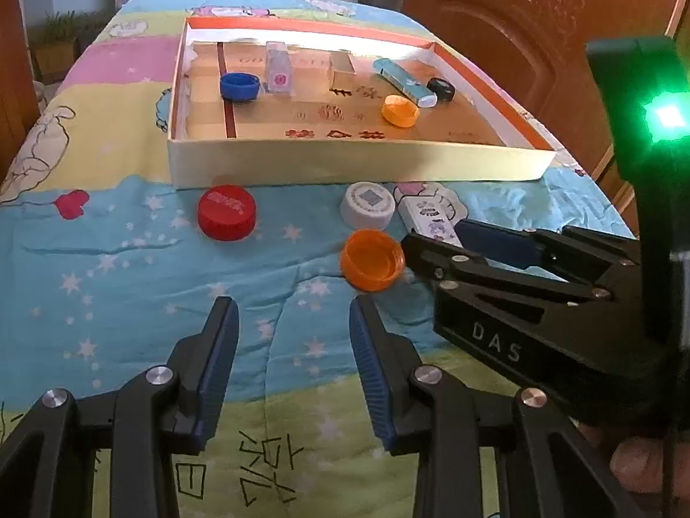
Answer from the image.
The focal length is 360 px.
Suppose a hand passes sideways just in front of the lens, blocking the red cap seen at (226,208) later than the orange cap seen at (370,259). From which side, right or left, did it enter? Format: JSON
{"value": "right"}
Is it wrong to say that the red cap seen at (226,208) sits left of the orange cap seen at (370,259) from the camera's point of view? Format: JSON
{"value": "no"}
Which half, top or bottom, does the colourful cartoon cloth seen at (92,269) occupy after the frame is given a three-quarter turn anticlockwise? Format: JSON
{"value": "top"}
